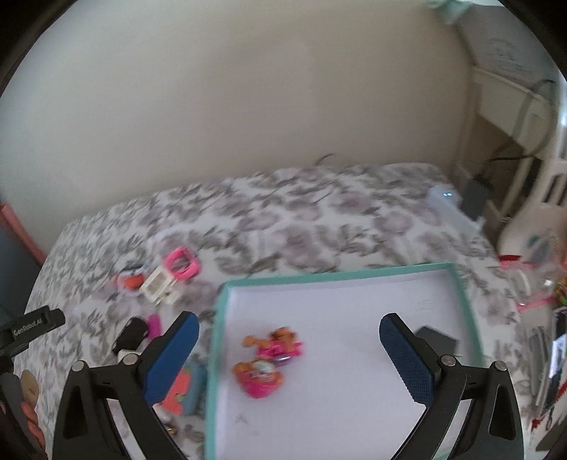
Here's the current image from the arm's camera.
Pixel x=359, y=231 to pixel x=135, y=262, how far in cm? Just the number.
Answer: 39.7
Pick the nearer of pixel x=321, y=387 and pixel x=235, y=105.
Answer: pixel x=321, y=387
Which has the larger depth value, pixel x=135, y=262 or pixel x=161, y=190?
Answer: pixel x=161, y=190
